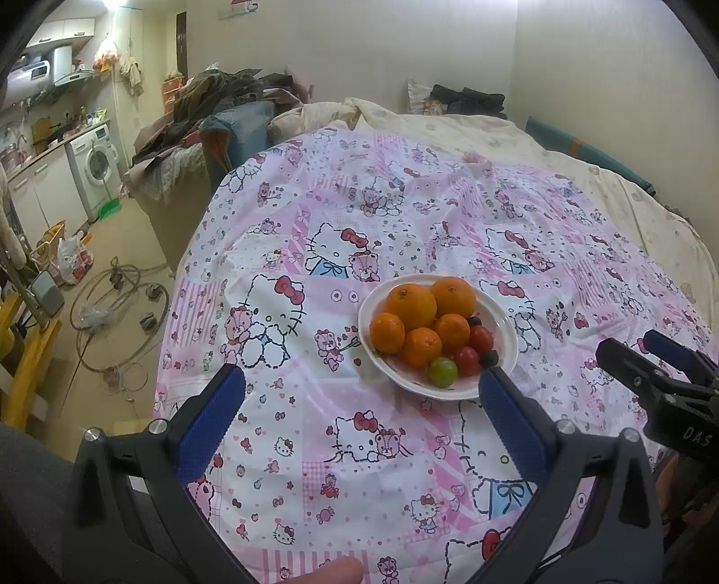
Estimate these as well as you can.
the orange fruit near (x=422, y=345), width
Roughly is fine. 2 in.
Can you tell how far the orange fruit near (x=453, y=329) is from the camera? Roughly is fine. 12 in.
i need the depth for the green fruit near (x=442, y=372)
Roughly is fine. 10 in.
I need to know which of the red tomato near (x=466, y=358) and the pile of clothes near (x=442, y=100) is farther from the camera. The pile of clothes.
